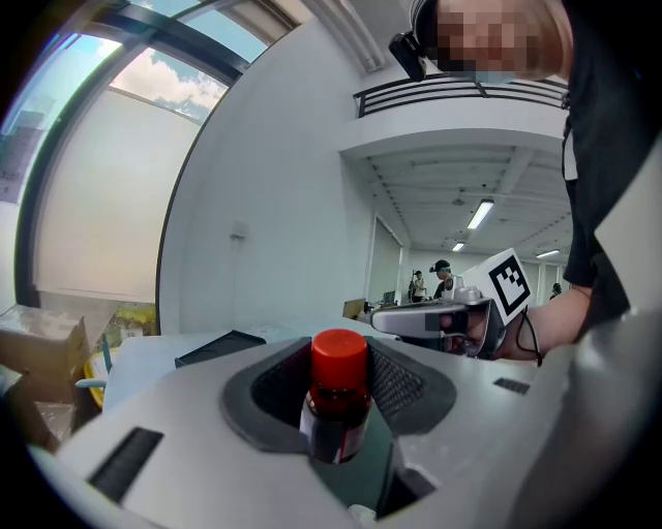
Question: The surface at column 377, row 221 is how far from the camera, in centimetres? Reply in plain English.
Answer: The surface at column 377, row 221 has a depth from the camera of 277.9 centimetres.

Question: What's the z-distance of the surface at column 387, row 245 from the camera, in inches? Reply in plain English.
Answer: The z-distance from the camera to the surface at column 387, row 245 is 137.1 inches.

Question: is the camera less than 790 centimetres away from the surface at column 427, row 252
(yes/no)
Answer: yes

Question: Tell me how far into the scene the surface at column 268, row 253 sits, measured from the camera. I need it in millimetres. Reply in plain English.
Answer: The surface at column 268, row 253 appears at a camera distance of 956 millimetres.

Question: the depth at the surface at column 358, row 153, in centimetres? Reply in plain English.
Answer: Along the camera's viewing axis, the surface at column 358, row 153 is 146.3 centimetres out.

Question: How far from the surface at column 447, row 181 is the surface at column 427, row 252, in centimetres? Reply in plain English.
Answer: The estimated distance from the surface at column 447, row 181 to the surface at column 427, row 252 is 314.8 centimetres.

